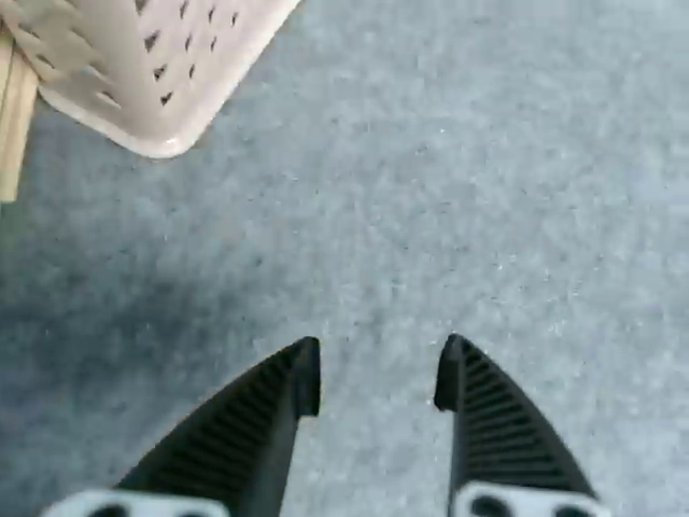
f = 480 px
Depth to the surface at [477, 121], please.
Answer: 25.2cm
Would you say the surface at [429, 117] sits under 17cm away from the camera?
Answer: no
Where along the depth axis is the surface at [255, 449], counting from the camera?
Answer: 8.9cm
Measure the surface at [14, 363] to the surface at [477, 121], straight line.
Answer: 22.9cm
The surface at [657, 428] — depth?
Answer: 22.4cm
